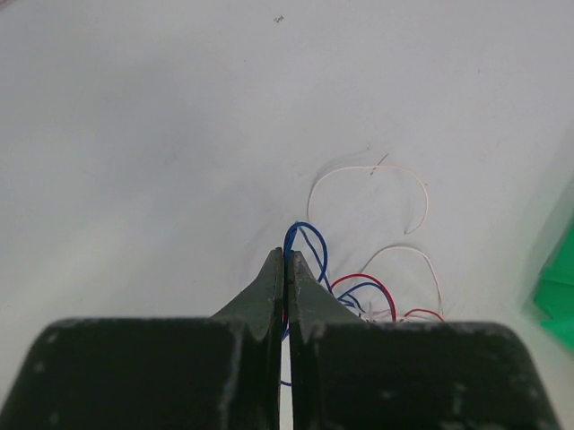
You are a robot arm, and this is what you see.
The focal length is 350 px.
point 170,40 distance to camera:
0.236 m
point 370,63 distance to camera:
0.288 m
point 473,319 distance to camera:
0.333 m
point 107,112 distance to camera:
0.223 m
